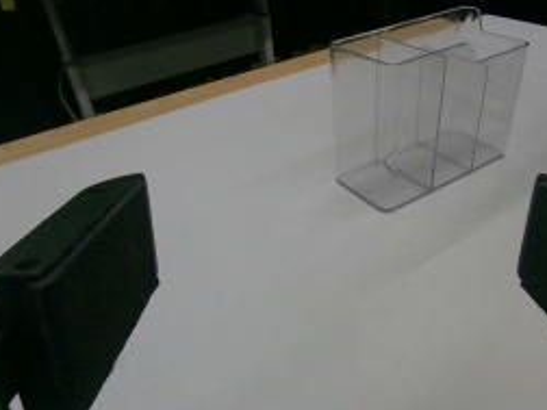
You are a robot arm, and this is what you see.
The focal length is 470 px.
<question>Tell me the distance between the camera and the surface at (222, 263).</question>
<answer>0.296 m.</answer>
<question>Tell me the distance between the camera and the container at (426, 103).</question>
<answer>0.282 m.</answer>
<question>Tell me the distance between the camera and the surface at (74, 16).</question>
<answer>1.760 m.</answer>
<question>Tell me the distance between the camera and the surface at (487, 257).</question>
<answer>0.269 m.</answer>
